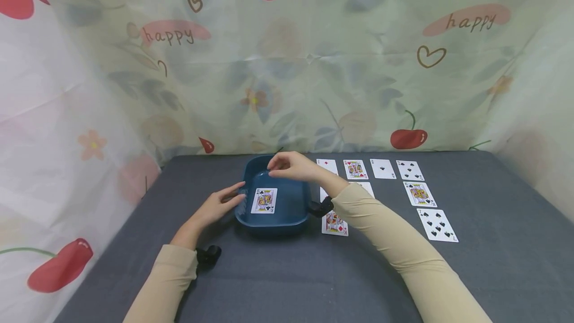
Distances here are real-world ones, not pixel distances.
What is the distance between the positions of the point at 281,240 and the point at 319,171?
19.7 centimetres

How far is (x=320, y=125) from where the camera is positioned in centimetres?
64.3

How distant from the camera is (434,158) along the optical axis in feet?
2.22

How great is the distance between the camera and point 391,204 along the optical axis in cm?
53.8

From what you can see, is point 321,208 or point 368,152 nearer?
point 321,208

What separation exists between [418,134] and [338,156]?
0.764ft

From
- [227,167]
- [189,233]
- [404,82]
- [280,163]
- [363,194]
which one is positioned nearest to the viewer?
[363,194]

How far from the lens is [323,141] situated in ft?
2.25

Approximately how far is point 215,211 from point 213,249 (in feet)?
0.28

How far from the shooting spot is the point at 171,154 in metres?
0.74

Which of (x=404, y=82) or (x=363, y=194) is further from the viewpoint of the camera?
(x=404, y=82)

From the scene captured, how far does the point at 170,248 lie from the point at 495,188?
29.56 inches

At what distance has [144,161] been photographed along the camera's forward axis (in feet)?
2.00

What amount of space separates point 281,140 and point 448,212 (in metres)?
0.47

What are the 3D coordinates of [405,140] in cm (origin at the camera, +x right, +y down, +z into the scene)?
(35.4, -6.9, 66.1)

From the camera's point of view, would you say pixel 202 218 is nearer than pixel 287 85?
Yes

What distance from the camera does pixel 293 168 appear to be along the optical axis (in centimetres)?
42.7

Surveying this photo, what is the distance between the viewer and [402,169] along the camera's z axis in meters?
0.64

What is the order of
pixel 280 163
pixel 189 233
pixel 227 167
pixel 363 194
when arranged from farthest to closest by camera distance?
pixel 227 167 > pixel 280 163 > pixel 189 233 > pixel 363 194

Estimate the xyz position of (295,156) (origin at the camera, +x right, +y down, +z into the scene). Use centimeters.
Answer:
(1.9, -1.0, 43.9)

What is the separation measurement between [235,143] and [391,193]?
1.524 ft

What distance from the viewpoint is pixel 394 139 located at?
2.173ft

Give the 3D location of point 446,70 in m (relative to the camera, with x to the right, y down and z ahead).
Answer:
(0.369, -0.233, 0.512)
